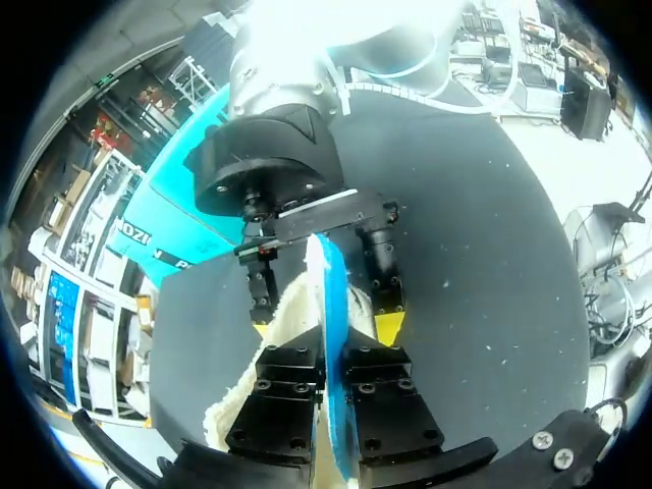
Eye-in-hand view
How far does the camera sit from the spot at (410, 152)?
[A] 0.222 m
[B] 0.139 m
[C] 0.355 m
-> A
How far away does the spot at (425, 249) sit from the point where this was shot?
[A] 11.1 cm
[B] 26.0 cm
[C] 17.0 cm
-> C
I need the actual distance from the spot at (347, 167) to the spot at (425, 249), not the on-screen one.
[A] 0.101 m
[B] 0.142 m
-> B
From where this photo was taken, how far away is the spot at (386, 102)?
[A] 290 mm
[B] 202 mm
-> A
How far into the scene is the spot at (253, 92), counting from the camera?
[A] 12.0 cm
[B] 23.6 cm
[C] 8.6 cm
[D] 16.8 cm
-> A
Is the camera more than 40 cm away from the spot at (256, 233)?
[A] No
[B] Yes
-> A
